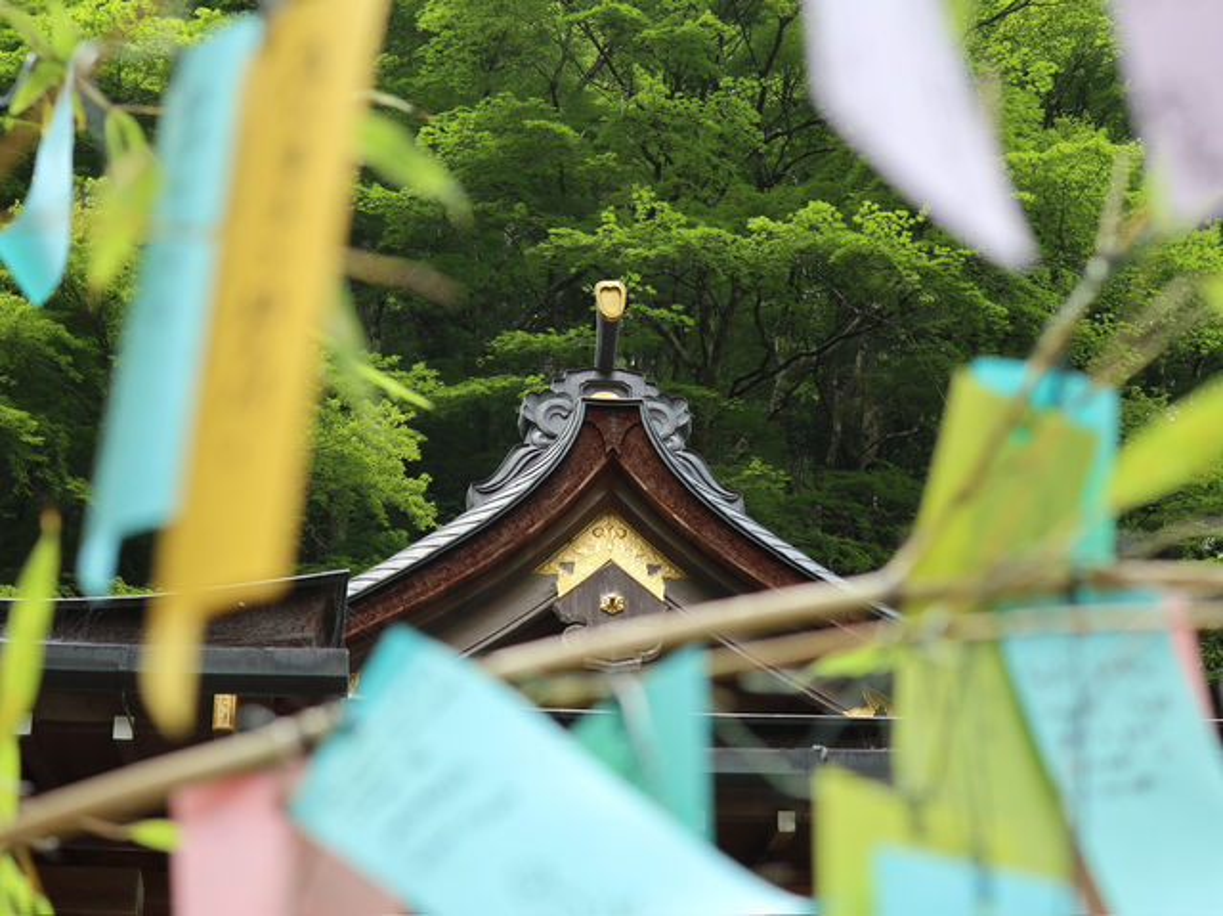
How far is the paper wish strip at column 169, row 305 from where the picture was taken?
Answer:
around 124.9 cm
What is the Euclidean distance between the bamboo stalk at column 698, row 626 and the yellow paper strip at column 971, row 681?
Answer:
around 15.5 cm
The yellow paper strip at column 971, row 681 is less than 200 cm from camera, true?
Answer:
yes
